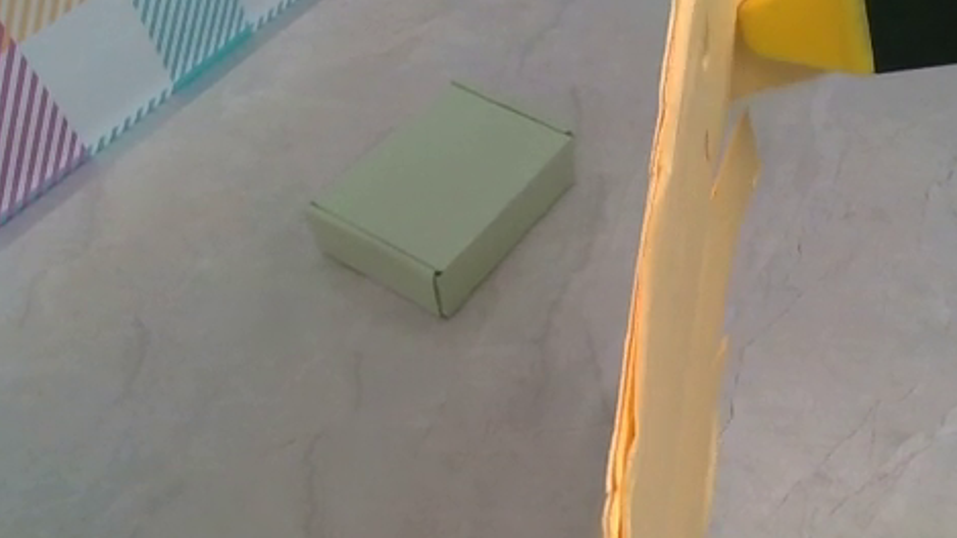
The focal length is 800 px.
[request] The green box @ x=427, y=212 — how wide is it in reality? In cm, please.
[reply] 15.1 centimeters
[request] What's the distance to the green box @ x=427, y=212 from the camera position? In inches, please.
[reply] 19.4 inches
